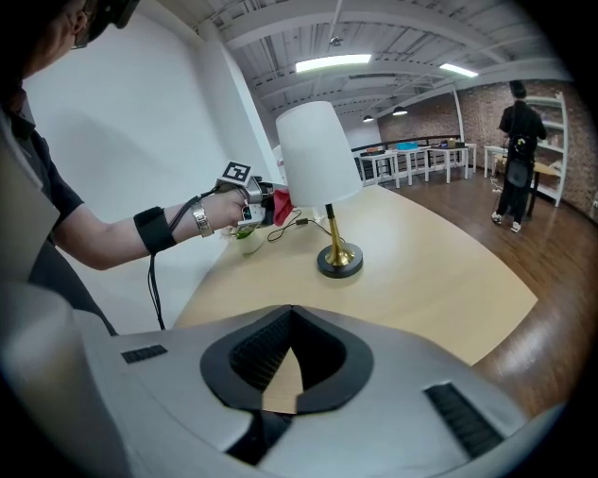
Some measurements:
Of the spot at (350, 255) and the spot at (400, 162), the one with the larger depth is the spot at (400, 162).
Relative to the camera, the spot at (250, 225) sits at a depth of 29.9 centimeters.
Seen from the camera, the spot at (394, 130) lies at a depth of 385.2 centimeters.
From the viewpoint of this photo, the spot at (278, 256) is 55.1 centimeters away.
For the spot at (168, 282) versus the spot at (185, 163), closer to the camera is the spot at (168, 282).
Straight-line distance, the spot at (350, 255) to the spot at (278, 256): 28.4 centimeters.
